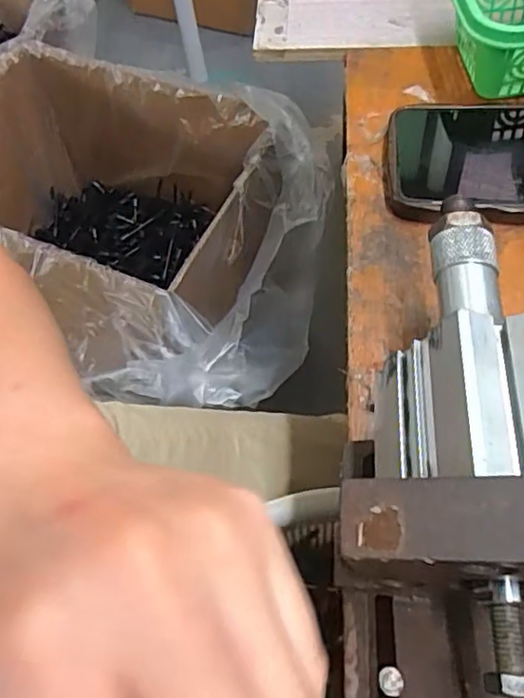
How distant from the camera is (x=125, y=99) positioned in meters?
0.825

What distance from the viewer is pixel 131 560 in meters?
0.118

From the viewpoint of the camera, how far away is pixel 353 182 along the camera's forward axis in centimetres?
33.3

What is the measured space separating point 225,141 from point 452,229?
0.639 metres

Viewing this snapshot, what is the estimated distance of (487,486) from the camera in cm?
15.4

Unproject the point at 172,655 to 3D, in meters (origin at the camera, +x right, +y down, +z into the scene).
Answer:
(-0.015, 0.051, 0.111)

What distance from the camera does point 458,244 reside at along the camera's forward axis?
0.219 meters

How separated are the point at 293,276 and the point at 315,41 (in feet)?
0.932

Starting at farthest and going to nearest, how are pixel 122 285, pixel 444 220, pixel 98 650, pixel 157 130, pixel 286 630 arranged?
pixel 157 130
pixel 122 285
pixel 444 220
pixel 286 630
pixel 98 650

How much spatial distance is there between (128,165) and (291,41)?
0.626 meters

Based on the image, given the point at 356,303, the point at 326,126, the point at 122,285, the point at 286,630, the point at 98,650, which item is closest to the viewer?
the point at 98,650

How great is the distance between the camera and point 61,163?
1016 millimetres

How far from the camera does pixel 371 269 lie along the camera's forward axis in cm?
30.6

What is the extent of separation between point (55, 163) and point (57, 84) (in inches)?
7.07

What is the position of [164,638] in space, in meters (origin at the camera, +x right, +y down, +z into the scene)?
(-0.017, 0.049, 0.112)

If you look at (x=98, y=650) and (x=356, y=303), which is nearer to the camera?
(x=98, y=650)

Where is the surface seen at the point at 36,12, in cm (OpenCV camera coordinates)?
(-36.9, -55.2, 93.1)

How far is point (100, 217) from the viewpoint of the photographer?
96.0 cm

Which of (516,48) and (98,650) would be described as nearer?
(98,650)

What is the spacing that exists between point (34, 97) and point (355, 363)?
84.1 cm

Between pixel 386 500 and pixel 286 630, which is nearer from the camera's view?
pixel 286 630

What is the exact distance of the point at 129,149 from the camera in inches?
36.62

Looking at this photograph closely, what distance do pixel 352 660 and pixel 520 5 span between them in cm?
38.2
